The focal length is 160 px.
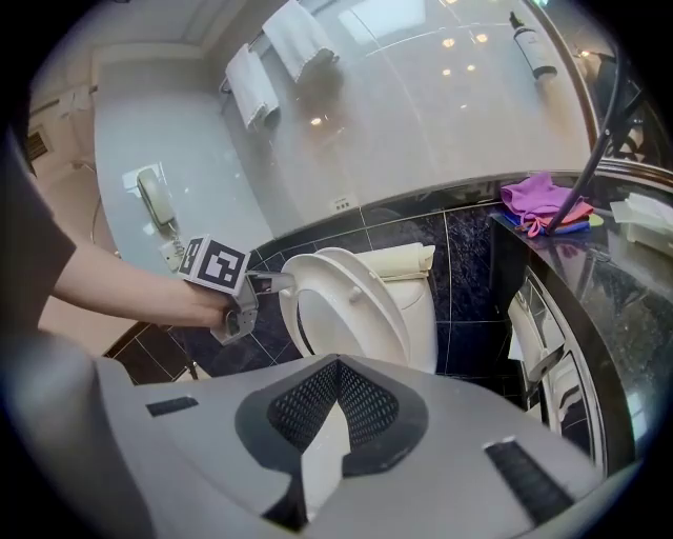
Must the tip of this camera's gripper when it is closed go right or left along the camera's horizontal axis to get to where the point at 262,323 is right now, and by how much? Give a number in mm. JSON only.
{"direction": "left", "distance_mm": 327}

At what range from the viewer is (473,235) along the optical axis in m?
0.344

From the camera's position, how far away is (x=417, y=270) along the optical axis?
372 mm

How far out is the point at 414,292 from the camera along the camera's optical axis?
1.253 ft

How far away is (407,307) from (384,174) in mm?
355

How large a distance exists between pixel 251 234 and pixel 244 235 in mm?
34

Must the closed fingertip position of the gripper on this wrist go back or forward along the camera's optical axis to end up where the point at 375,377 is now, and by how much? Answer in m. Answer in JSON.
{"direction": "back", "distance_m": 0.031}

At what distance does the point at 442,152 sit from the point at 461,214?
0.531 ft

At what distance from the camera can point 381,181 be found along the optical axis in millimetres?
393

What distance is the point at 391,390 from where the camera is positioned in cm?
6.3

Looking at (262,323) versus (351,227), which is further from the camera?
(262,323)

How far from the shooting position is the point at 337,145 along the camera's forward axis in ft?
1.267

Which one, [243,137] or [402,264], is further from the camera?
[243,137]

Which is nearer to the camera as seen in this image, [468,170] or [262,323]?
[468,170]

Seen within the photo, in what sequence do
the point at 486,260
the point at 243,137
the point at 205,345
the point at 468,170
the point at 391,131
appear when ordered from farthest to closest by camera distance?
the point at 243,137 > the point at 205,345 > the point at 486,260 > the point at 391,131 > the point at 468,170

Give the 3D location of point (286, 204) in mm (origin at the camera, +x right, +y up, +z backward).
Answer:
(-204, 275, -585)

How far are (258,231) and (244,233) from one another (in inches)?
2.69

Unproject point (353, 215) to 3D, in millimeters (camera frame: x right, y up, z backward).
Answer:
(50, 186, -483)

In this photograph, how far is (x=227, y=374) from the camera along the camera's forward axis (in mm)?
489

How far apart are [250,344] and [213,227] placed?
0.493m

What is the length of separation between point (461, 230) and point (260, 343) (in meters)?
0.840

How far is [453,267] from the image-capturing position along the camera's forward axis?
416 mm

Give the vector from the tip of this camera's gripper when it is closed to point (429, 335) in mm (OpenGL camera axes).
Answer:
(280, -129, -313)

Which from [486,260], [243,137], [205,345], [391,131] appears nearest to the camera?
[391,131]

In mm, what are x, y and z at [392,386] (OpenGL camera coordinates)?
(26, -54, -65)

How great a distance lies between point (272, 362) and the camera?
0.662 meters

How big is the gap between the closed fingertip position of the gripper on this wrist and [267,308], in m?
0.659
